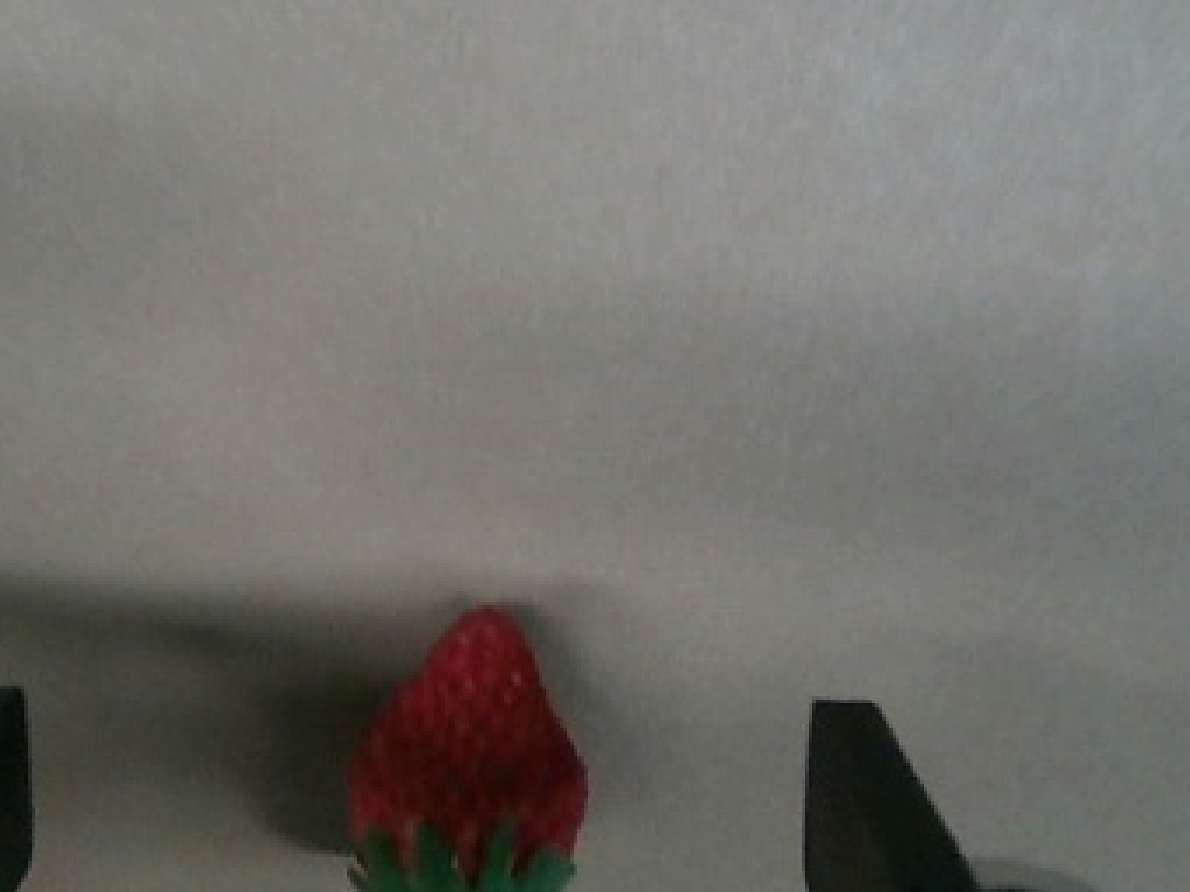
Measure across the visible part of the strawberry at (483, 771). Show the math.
Physical size ≈ 3.0 cm
Edges: (351, 771), (582, 771)
Apparent size = 582 − 351 = 231 px
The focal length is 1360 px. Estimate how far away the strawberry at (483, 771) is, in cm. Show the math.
Distance = focal length × physical size / apparent size = 1360 × 3.0 / 231 = 17.7 cm
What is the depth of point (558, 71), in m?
0.179
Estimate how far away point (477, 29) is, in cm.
17.7
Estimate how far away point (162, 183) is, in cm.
17.3
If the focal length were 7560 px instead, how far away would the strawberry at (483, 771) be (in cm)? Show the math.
Distance = focal length × physical size / apparent size = 7560 × 3.0 / 231 = 98.2 cm
